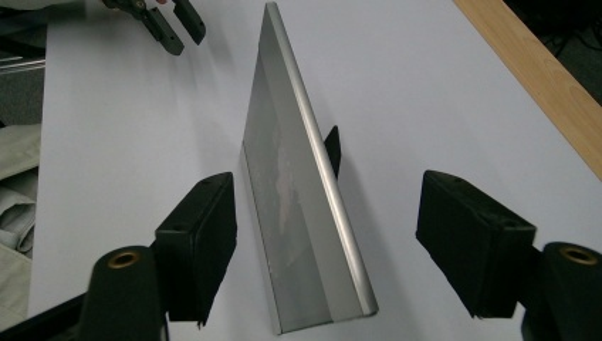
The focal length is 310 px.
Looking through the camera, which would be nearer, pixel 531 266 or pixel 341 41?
pixel 531 266

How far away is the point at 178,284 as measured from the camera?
68 mm

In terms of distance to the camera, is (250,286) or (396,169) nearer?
(250,286)

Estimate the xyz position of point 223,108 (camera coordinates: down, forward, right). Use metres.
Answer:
(-0.063, 0.317, -0.079)

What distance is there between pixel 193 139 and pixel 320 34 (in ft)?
0.640

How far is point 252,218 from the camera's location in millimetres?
270

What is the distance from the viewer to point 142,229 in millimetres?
262

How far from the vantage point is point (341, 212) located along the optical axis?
4.49 inches

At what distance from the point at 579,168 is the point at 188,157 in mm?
386

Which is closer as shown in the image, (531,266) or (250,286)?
(531,266)

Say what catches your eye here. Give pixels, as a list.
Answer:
- dark back stand [334,151]

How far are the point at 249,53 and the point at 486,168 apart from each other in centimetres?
27.8

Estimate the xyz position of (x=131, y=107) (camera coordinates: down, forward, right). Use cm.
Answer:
(-6.4, 31.4, -17.3)

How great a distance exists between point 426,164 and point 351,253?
22.3cm

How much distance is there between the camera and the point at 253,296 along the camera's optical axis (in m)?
0.243

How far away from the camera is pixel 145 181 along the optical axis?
0.920 ft

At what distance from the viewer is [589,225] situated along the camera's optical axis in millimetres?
280

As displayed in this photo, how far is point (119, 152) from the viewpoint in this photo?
0.292 m
